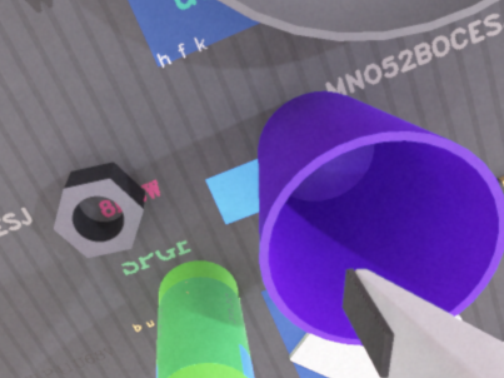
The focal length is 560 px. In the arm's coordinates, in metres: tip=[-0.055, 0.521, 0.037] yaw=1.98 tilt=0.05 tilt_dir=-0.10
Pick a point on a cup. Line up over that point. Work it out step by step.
Cup: at (369, 212)
Spot straight below the gripper: (166, 135)
Gap right in the image ≈ 0.095 m
Gap up in the image ≈ -0.030 m
Image right, in the arm's axes = (cos(yaw), sin(yaw)) = (cos(1.98), sin(1.98)) = (-0.398, 0.917)
Image up, in the arm's axes = (-sin(yaw), cos(yaw)) = (-0.917, -0.398)
Move = gap right × image right + gap up × image up = 0.095 × (-0.398, 0.917) + (-0.030) × (-0.917, -0.398) = (-0.010, 0.099) m
Goal = tip + move = (-0.055, 0.521) + (-0.010, 0.099) = (-0.065, 0.620) m
Length of the move = √((-0.010)² + 0.099²) = 0.100 m
Lined up before the move (within 0.02 m)? 0.100 ≥ 0.02, so no
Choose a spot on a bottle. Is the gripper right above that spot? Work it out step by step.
Bottle: at (201, 336)
Spot straight below the gripper: (166, 135)
Gap right in the image ≈ 0.015 m
Gap up in the image ≈ -0.072 m
Image right, in the arm's axes = (cos(yaw), sin(yaw)) = (cos(1.98), sin(1.98)) = (-0.398, 0.917)
Image up, in the arm's axes = (-sin(yaw), cos(yaw)) = (-0.917, -0.398)
Move = gap right × image right + gap up × image up = 0.015 × (-0.398, 0.917) + (-0.072) × (-0.917, -0.398) = (0.060, 0.042) m
Goal = tip + move = (-0.055, 0.521) + (0.060, 0.042) = (0.005, 0.563) m
Length of the move = √(0.060² + 0.042²) = 0.073 m
Lined up (within 0.02 m)? 0.073 ≥ 0.02, so no
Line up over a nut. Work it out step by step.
Nut: at (91, 229)
Spot straight below the gripper: (166, 135)
Gap right in the image ≈ -0.037 m
Gap up in the image ≈ -0.046 m
Image right, in the arm's axes = (cos(yaw), sin(yaw)) = (cos(1.98), sin(1.98)) = (-0.398, 0.917)
Image up, in the arm's axes = (-sin(yaw), cos(yaw)) = (-0.917, -0.398)
Move = gap right × image right + gap up × image up = -0.037 × (-0.398, 0.917) + (-0.046) × (-0.917, -0.398) = (0.057, -0.016) m
Goal = tip + move = (-0.055, 0.521) + (0.057, -0.016) = (0.002, 0.505) m
Length of the move = √(0.057² + (-0.016)²) = 0.059 m
Lined up before the move (within 0.02 m)? 0.059 ≥ 0.02, so no
